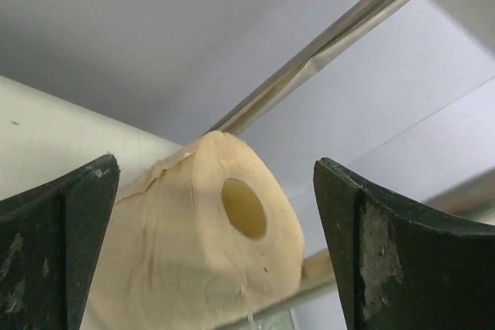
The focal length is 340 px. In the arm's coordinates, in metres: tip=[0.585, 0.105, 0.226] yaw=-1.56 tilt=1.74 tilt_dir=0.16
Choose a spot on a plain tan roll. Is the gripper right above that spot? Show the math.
Plain tan roll: at (202, 249)
Where the gripper would land: (122, 245)
Gap right in the picture ≈ 0.027 m
Gap up in the picture ≈ -0.011 m
Picture right, in the arm's axes = (cos(yaw), sin(yaw)) = (cos(-1.56), sin(-1.56)) = (0.011, -1.000)
Picture up, in the arm's axes = (-sin(yaw), cos(yaw)) = (1.000, 0.011)
Move = gap right * picture right + gap up * picture up = 0.027 * (0.011, -1.000) + (-0.011) * (1.000, 0.011) = (-0.011, -0.027) m
Target = tip + move = (0.585, 0.105) + (-0.011, -0.027) = (0.574, 0.078) m
Distance to move = sqrt((-0.011)^2 + (-0.027)^2) = 0.029 m
Lined up (within 0.02 m)? 0.029 >= 0.02, so no
